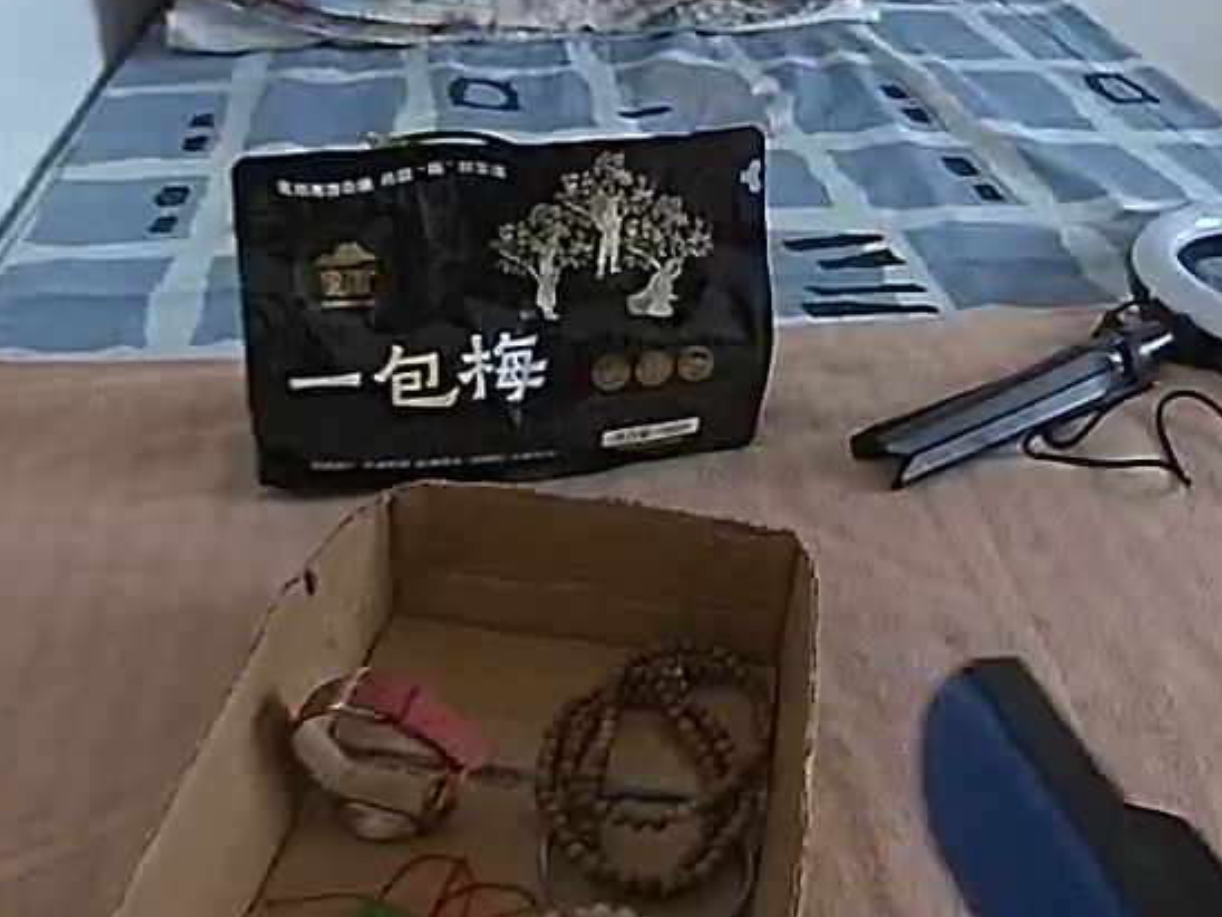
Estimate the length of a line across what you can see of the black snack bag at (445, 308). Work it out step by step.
Real span ≈ 23.3 cm
Endpoints: (243, 321), (770, 288)
Span in pixels = sqrt((770 - 243)^2 + (321 - 288)^2) = 528 px
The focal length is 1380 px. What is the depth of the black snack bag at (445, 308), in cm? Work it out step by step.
Depth = focal length * real span / span in pixels = 1380 * 23.3 / 528 = 60.9 cm
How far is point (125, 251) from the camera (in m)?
0.889
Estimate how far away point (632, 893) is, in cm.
39.8
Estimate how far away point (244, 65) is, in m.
1.227
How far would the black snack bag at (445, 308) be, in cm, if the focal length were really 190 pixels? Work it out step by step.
Depth = focal length * real span / span in pixels = 190 * 23.3 / 528 = 8.4 cm
